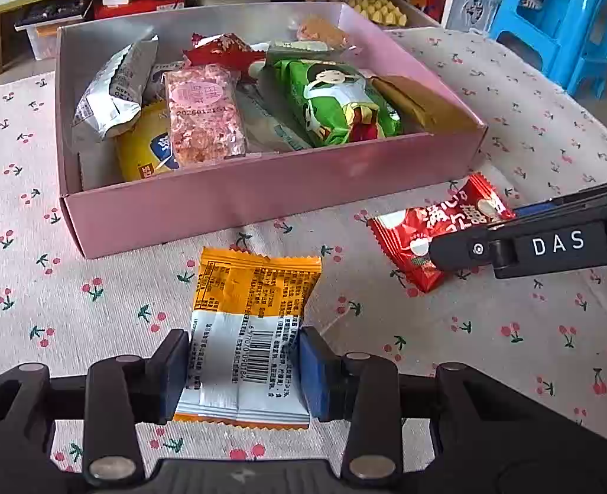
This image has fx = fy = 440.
[request] camera to the spot at pixel (170, 99) distance pls
(in m) Answer in JSON.
[reply] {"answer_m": 0.211}
[request] Find the depth of the spot at pixel (385, 115). (in m) Answer in JSON.
[reply] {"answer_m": 0.240}
[request] Can you tell how far the spot at pixel (1, 60) is from the camera? (in m) Answer in JSON.
[reply] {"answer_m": 0.829}
[request] the camera and the spot at pixel (44, 32) more than 0.35 metres apart? Answer in JSON.
[reply] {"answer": true}
[request] Which is more close to camera, the spot at pixel (370, 154) or the spot at pixel (83, 36)? Answer in JSON.
[reply] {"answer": "spot at pixel (370, 154)"}
[request] Along the viewing direction, how far away is the spot at pixel (122, 400)? (in m) Answer in JSON.
[reply] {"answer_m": 0.077}
[request] Quick check: how far is the spot at pixel (83, 36) from the spot at pixel (44, 32)? (in m) Answer in JSON.
[reply] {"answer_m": 0.787}
